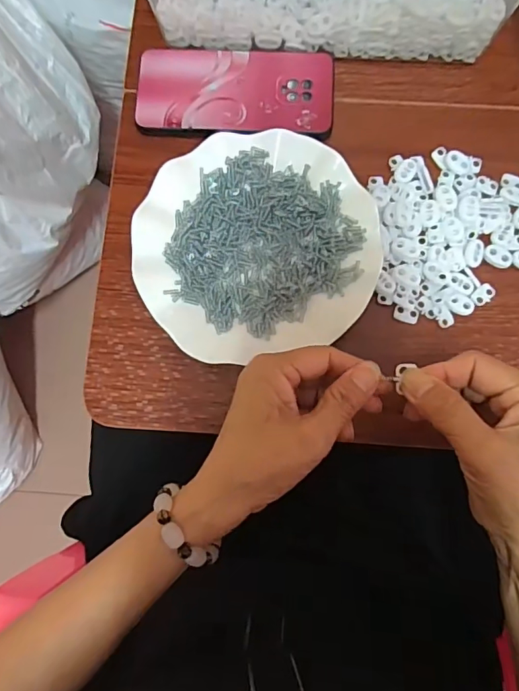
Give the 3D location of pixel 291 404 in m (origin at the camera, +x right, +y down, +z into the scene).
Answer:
(0.018, 0.034, 0.282)

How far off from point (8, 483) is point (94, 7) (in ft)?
2.37

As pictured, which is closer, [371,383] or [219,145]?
[371,383]

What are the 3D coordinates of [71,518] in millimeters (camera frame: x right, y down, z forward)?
(-235, 216, 601)

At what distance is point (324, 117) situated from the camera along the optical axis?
1.347ft

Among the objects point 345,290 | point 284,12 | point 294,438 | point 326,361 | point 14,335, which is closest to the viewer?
point 294,438

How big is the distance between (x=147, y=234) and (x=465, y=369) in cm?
24.7

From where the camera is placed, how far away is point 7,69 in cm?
56.9

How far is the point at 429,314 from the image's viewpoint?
378 mm

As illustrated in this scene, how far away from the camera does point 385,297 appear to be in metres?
0.38

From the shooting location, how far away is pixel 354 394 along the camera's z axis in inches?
10.98

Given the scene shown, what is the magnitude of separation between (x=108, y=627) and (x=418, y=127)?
1.419 ft

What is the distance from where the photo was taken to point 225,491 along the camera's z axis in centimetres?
25.9

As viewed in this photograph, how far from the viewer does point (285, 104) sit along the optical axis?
41.0cm

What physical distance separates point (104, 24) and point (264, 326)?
558mm

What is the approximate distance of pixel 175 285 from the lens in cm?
37.3

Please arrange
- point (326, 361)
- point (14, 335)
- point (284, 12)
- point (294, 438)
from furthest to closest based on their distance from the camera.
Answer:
point (14, 335), point (284, 12), point (326, 361), point (294, 438)

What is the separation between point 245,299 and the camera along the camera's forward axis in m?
0.38

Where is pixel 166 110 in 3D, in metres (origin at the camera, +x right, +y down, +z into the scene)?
(-0.077, -0.195, 0.410)

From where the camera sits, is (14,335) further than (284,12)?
Yes

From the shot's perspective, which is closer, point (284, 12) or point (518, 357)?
point (518, 357)

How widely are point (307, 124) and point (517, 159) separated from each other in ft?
0.57

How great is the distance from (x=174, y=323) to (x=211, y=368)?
0.05 m
